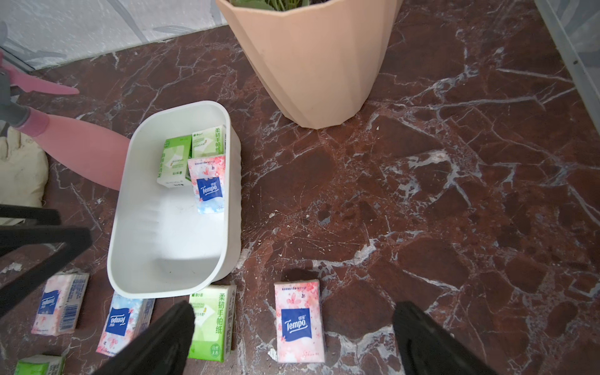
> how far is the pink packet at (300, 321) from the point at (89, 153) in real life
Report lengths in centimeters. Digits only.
34.9
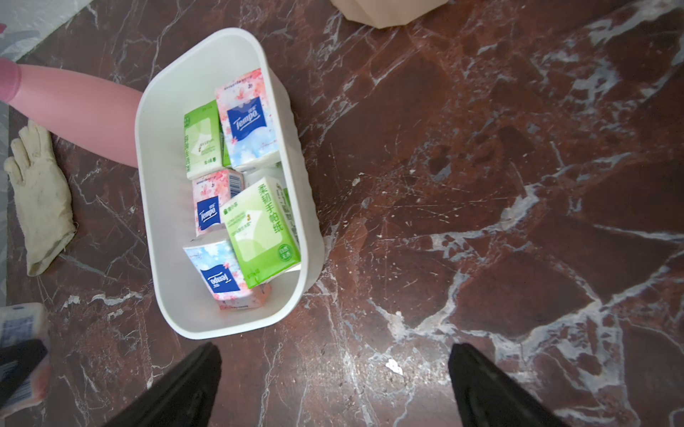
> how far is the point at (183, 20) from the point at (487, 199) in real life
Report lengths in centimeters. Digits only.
43.2
